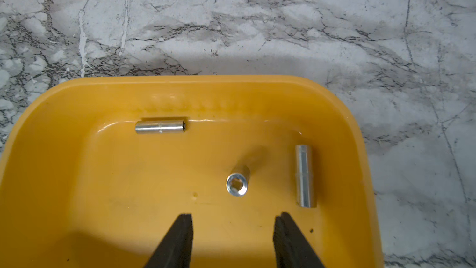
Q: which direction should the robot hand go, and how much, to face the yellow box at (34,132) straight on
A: left by 0.150 meters, up by 0.001 meters
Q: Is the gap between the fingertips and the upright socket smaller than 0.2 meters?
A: yes
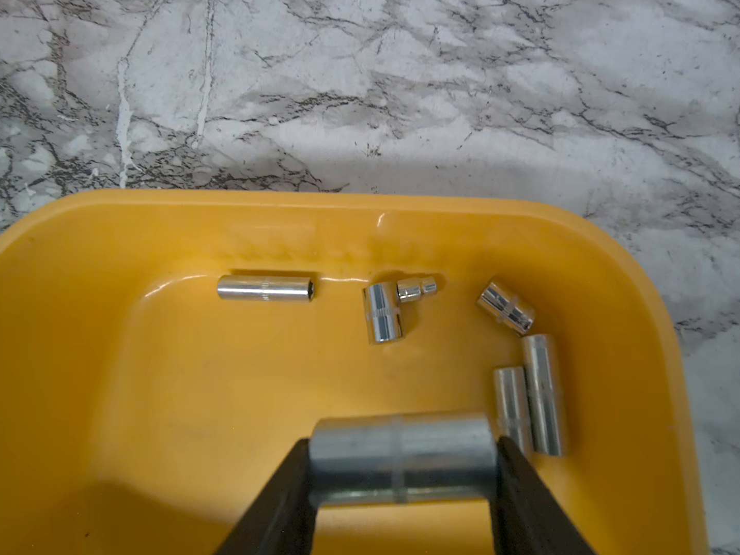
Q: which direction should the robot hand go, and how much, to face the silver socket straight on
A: right by 0.005 meters, up by 0.012 meters
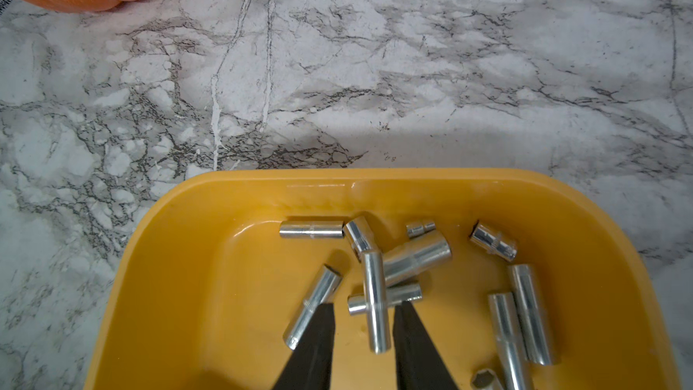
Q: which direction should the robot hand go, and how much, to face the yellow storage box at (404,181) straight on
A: right by 0.019 meters, up by 0.026 meters
